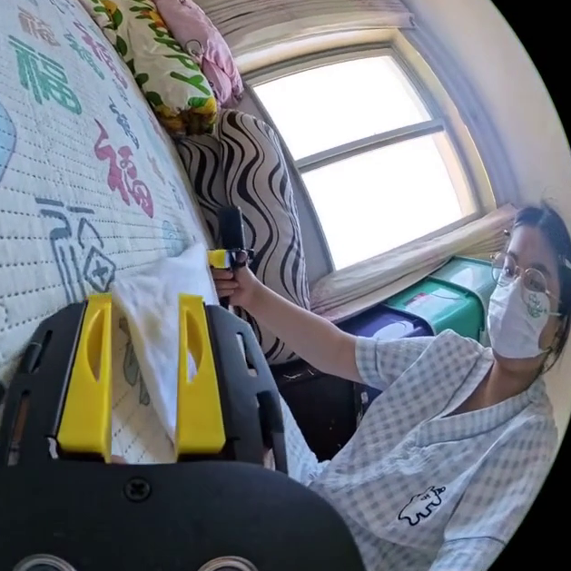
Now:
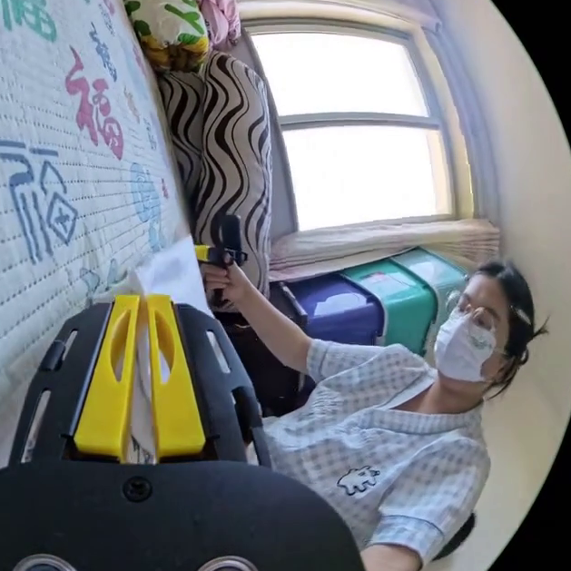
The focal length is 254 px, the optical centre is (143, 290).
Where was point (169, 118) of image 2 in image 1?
[192, 180]
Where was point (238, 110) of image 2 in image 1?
[255, 161]
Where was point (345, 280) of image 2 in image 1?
[389, 309]
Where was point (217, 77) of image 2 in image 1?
[230, 134]
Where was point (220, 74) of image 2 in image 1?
[232, 130]
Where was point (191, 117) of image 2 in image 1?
[213, 176]
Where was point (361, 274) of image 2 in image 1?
[404, 300]
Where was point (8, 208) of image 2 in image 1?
[49, 259]
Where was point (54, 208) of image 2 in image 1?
[91, 261]
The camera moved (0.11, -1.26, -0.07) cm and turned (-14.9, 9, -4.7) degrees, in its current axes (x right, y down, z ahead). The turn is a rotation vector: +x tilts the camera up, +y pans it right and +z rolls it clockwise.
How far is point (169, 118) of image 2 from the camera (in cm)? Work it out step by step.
Match in image 1: (192, 180)
Lens distortion: too large to triangulate
Depth by eye ≈ 85.9 cm
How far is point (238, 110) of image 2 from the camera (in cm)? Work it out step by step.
Match in image 1: (255, 161)
Lens distortion: too large to triangulate
Depth by eye ≈ 70.7 cm
